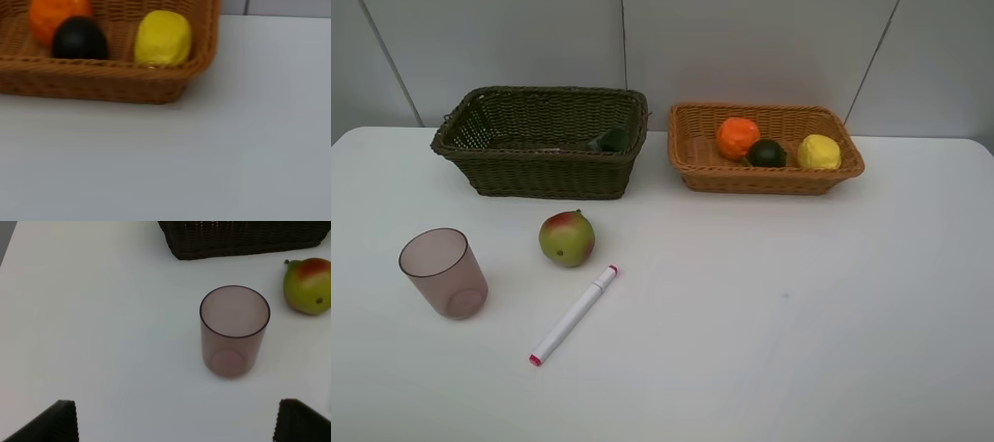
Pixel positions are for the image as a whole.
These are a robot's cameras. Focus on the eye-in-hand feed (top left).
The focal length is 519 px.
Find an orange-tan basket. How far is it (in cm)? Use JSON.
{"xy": [72, 83], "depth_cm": 52.4}
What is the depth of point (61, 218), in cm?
45.7
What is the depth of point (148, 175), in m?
0.487
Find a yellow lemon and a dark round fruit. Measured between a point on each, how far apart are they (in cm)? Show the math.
Yellow lemon: pixel (163, 36), depth ≈ 51.2 cm
Dark round fruit: pixel (81, 36), depth ≈ 51.6 cm
Offset in the image plane ≈ 8.0 cm
Depth offset = 51.6 - 51.2 = 0.4 cm
Total distance = √(offset in the image plane² + depth offset²) = √(8.0² + 0.4²) = 8.0 cm
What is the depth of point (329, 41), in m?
0.615
